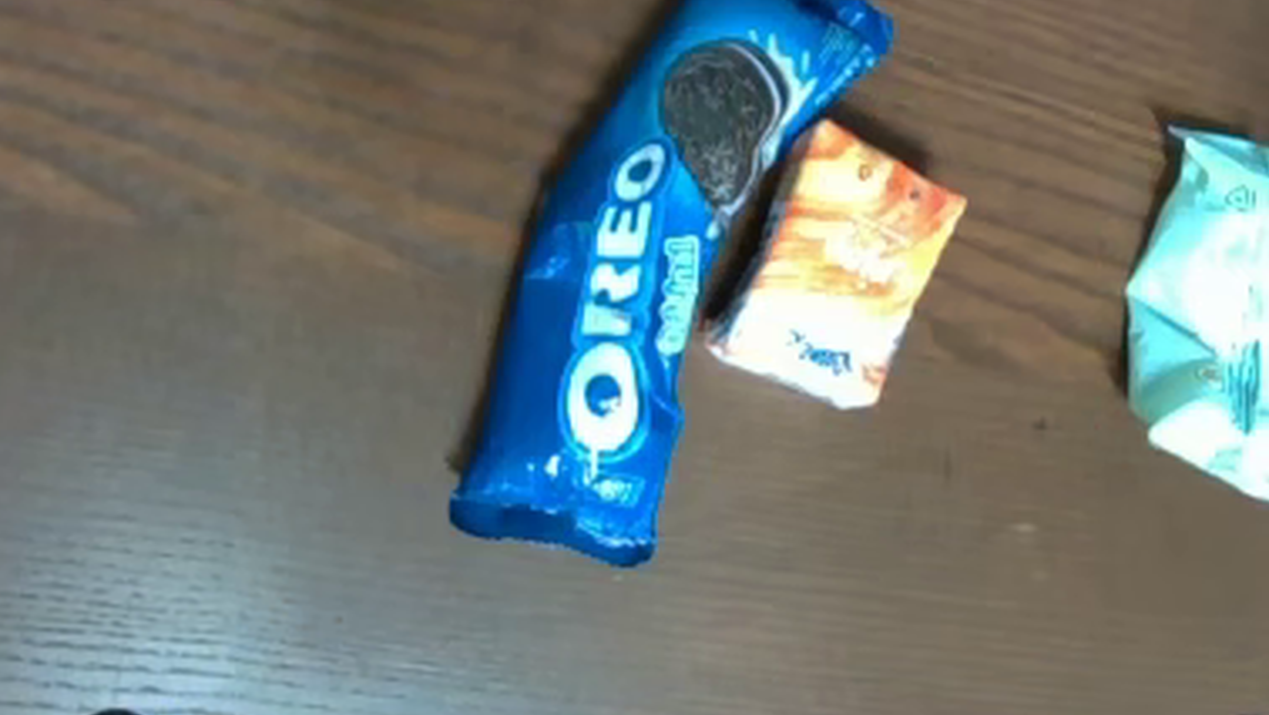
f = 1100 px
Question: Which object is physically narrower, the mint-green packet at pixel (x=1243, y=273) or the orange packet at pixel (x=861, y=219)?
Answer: the orange packet

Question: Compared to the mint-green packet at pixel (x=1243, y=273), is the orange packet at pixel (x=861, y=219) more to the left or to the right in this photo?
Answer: left

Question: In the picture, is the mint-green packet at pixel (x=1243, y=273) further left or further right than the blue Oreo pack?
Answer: right

